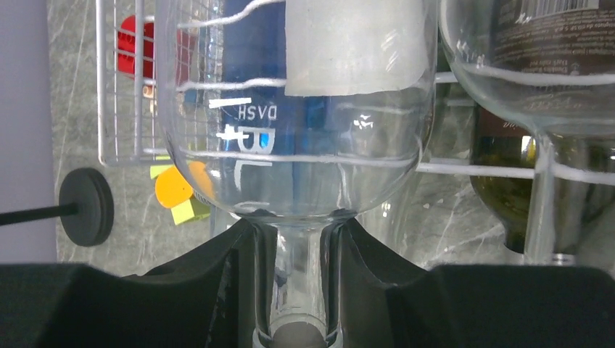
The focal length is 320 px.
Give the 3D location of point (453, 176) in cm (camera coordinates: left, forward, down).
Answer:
(-10.5, 23.4, 0.3)

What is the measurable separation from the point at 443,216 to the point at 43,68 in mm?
655

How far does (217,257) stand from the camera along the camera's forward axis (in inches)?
3.34

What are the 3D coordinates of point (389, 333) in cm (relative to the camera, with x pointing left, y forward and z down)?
(-1.3, 5.2, 2.7)

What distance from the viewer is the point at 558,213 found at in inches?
5.81

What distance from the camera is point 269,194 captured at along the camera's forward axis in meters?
0.097

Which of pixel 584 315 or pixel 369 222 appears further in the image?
pixel 369 222

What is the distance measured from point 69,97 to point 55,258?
0.926 feet

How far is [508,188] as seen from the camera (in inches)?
6.66

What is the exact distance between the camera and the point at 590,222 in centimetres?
14.9

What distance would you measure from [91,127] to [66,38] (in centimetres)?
14.8

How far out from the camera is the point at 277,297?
0.116 meters

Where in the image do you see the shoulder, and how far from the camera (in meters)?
(299, 232), 0.109 meters

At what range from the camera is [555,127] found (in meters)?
0.140

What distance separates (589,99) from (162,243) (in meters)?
0.416

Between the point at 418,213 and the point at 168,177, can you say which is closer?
the point at 418,213

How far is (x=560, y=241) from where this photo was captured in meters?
0.151

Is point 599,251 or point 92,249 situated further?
point 92,249

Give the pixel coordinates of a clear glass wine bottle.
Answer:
(304, 109)
